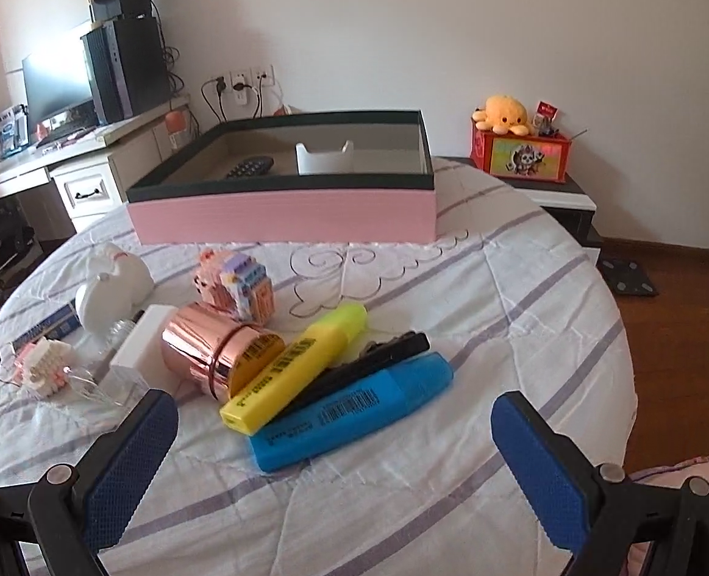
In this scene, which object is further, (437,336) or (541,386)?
(437,336)

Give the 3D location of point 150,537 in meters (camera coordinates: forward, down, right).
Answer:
(0.121, 0.111, -0.088)

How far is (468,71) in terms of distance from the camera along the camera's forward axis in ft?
3.757

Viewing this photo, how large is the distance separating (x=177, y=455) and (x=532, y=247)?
0.287 metres

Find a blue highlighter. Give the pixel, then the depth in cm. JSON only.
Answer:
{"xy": [352, 413], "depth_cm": 16.3}

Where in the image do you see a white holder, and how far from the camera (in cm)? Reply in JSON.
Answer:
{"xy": [324, 157], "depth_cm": 32.5}

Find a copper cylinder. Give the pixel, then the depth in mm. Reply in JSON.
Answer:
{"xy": [217, 352], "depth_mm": 166}

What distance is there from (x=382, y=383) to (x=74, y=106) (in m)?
1.740

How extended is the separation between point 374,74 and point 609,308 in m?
1.249

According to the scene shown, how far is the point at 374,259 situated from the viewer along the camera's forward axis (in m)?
0.282

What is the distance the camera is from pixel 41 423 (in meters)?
0.162

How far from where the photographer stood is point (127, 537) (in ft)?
0.391

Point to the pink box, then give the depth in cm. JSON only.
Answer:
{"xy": [285, 218], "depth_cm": 29.8}

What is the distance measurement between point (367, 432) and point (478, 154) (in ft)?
4.116

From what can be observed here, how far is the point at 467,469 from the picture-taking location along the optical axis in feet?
0.484

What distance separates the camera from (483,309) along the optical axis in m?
0.229

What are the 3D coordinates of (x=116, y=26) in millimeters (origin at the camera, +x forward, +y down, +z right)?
(807, -852, -752)

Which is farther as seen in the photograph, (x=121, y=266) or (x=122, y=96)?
(x=122, y=96)

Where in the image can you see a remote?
(251, 168)

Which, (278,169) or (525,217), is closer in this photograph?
(525,217)

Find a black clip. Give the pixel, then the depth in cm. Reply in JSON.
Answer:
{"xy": [370, 358], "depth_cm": 18.5}

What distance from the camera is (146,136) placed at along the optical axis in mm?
1047

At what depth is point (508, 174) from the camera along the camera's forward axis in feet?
3.815
